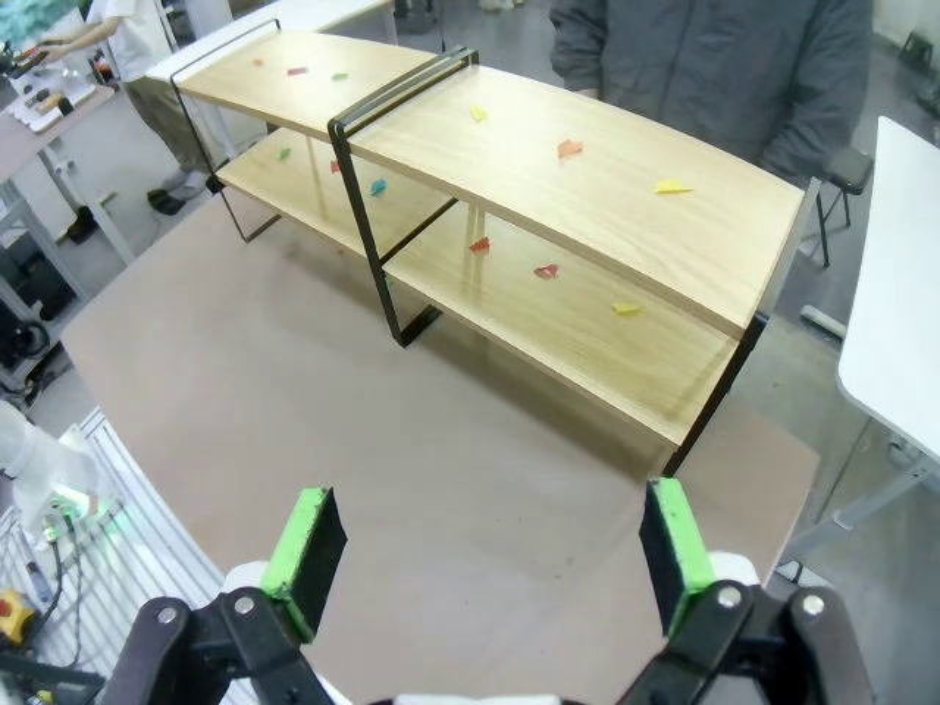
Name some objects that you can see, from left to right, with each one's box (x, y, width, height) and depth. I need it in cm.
1. orange paper piece: [557, 140, 26, 20], 44.0 cm
2. yellow paper piece: [655, 179, 37, 15], 40.5 cm
3. white table: [781, 118, 159, 446], 66.8 cm
4. black stool: [817, 147, 57, 120], 160.1 cm

